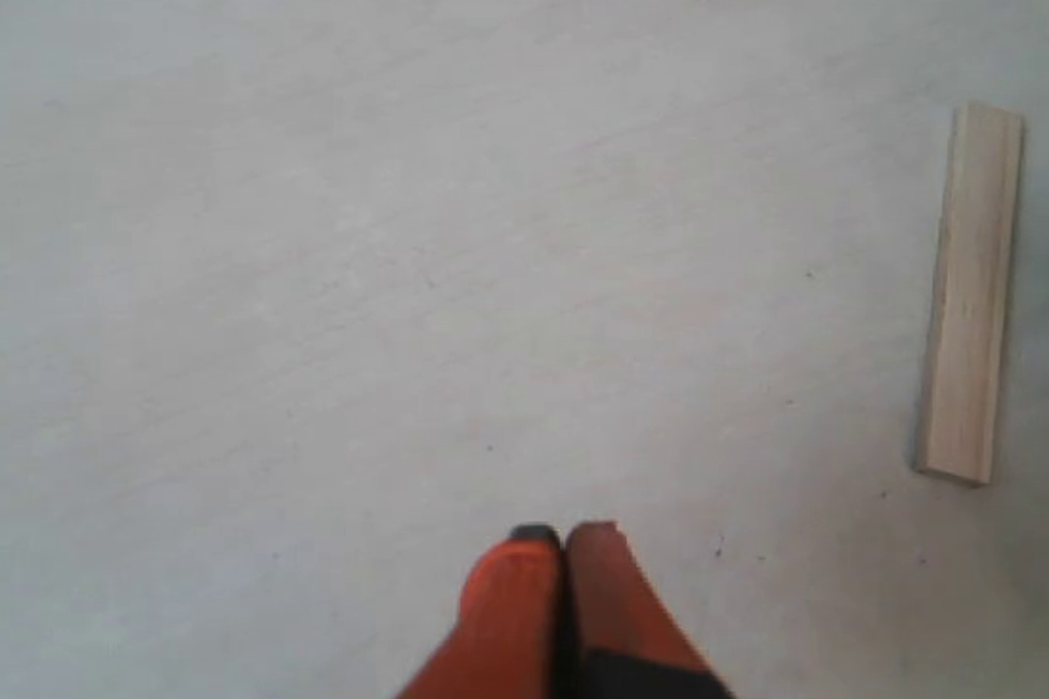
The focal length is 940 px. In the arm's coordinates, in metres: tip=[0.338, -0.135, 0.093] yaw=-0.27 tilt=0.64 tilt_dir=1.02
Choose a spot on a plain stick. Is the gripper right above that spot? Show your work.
Plain stick: pixel (965, 291)
Going straight down, the gripper lands at: (474, 587)
Error right in the picture ~ 0.124 m
Error up in the picture ~ 0.075 m
Picture right, in the arm's axes = (cos(yaw), sin(yaw)) = (cos(-0.27), sin(-0.27)) = (0.964, -0.267)
Picture up, in the arm's axes = (-sin(yaw), cos(yaw)) = (0.267, 0.964)
Move = error right * picture right + error up * picture up = 0.124 * (0.964, -0.267) + 0.075 * (0.267, 0.964) = (0.140, 0.039) m
Target = tip + move = (0.338, -0.135) + (0.140, 0.039) = (0.478, -0.096) m
Distance to move = sqrt(0.140**2 + 0.039**2) = 0.145 m
Lined up (within 0.02 m)? 0.145 >= 0.02, so no
